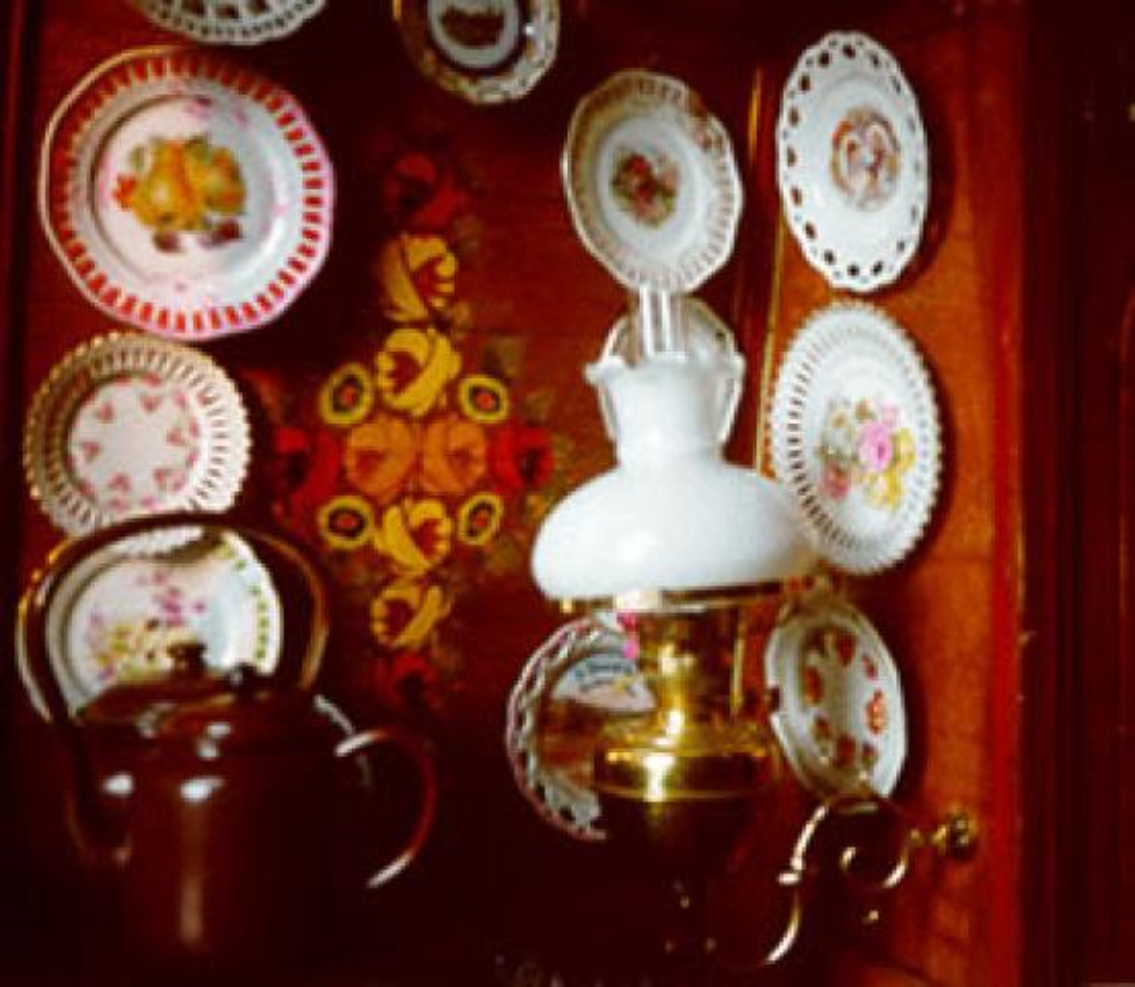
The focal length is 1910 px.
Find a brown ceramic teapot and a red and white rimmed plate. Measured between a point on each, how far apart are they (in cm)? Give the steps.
Brown ceramic teapot: pixel (216, 776), depth ≈ 110.7 cm
Red and white rimmed plate: pixel (186, 194), depth ≈ 133.1 cm
Offset in the image plane ≈ 37.9 cm
Depth offset = 133.1 - 110.7 = 22.4 cm
Total distance = √(offset in the image plane² + depth offset²) = √(37.9² + 22.4²) = 44.0 cm
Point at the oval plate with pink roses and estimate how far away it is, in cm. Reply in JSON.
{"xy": [856, 436], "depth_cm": 143.5}
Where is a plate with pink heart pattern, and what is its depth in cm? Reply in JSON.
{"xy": [134, 434], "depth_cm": 132.7}
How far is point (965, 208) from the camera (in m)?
1.381
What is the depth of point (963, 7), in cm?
136.8
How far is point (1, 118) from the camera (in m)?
1.278
